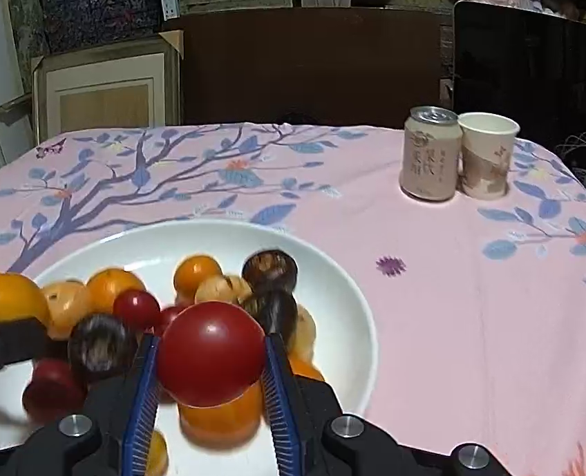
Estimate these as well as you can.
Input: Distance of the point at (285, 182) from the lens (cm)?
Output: 49.1 cm.
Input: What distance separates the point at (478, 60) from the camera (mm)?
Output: 1058 mm.
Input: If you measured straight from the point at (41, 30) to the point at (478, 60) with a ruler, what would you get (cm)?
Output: 163.0 cm.
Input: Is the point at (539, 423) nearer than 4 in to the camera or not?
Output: No.
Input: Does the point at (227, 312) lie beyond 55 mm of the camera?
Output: Yes.
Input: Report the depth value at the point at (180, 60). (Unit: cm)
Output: 128.1 cm.
